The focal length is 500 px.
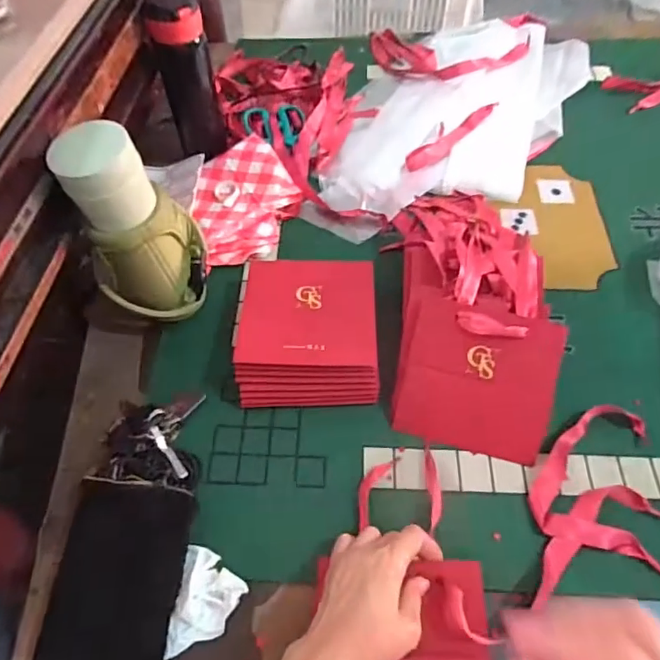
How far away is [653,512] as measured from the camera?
1.472 ft

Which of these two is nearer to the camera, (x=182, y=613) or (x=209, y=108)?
(x=182, y=613)

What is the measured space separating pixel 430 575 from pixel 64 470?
0.36 m

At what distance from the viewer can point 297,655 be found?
0.35 metres

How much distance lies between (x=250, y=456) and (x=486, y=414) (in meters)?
0.24

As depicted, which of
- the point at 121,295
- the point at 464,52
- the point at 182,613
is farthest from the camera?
the point at 464,52

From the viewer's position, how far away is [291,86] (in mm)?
778

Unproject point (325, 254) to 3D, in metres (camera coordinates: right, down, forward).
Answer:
(-0.006, -0.094, 0.631)

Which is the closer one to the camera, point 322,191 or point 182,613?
point 182,613

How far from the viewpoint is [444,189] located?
0.67 m

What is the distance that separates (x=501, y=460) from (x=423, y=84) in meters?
0.60

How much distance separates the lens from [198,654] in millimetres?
414

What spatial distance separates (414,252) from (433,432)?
0.628ft

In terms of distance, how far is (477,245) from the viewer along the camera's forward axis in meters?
0.54

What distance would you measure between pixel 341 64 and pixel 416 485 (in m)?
0.68

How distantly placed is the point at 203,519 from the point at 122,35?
500 mm

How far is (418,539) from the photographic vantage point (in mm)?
409

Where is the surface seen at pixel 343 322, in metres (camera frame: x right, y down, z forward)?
(0.014, -0.008, 0.525)

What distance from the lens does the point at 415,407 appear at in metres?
0.50

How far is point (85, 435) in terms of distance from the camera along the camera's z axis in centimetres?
52.2

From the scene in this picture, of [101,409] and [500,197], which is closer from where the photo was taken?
[101,409]

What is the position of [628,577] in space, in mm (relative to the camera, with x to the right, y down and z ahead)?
(253, 210, 428)

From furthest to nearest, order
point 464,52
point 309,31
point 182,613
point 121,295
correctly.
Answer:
point 309,31 > point 464,52 > point 121,295 > point 182,613
